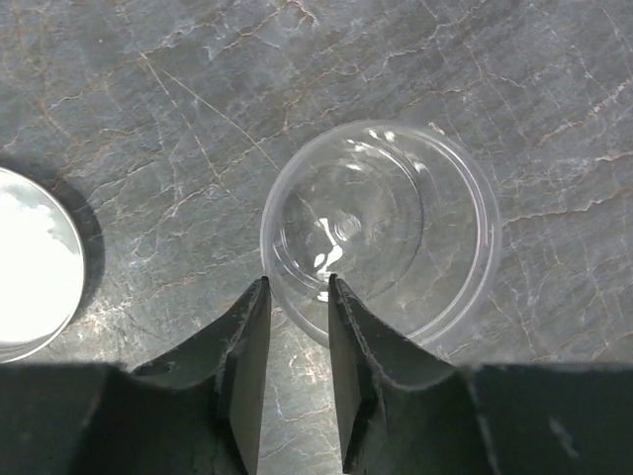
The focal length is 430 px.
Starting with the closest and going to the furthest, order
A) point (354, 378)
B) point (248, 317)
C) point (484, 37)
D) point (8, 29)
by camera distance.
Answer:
point (354, 378) < point (248, 317) < point (8, 29) < point (484, 37)

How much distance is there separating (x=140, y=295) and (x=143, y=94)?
89 mm

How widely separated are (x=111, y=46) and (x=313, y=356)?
0.17 m

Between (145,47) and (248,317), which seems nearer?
(248,317)

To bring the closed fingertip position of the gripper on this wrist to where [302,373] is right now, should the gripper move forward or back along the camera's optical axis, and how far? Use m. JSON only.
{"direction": "forward", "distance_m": 0.060}

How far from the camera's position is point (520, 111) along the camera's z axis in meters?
0.21

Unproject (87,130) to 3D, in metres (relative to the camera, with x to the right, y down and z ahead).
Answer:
(-0.098, -0.046, 0.180)

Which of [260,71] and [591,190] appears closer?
[260,71]

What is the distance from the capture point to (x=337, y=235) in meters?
0.20

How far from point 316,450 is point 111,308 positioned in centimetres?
12.3

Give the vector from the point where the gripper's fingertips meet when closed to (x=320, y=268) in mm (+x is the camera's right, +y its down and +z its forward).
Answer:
(8, -3, 54)

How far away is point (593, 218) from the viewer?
0.738ft

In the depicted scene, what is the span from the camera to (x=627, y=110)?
22.0 centimetres

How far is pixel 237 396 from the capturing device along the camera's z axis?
75mm

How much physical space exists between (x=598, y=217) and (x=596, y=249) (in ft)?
0.06

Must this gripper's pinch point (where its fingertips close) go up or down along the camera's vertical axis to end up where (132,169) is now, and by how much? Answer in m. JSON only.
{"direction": "up", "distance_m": 0.047}

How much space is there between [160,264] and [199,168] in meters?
0.05

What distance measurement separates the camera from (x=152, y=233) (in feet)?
0.62

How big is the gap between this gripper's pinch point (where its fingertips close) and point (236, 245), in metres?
0.06

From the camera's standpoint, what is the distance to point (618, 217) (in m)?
0.23

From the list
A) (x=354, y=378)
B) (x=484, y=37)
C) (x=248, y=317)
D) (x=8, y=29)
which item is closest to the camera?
(x=354, y=378)

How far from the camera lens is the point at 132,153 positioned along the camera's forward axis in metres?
0.18

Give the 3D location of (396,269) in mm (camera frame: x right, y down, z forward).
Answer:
(39, 16, 210)

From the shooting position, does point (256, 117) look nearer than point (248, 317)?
No

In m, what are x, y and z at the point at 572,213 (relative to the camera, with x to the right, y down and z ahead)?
(0.131, -0.012, 0.222)

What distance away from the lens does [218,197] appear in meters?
0.19

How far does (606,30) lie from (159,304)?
25.3 cm
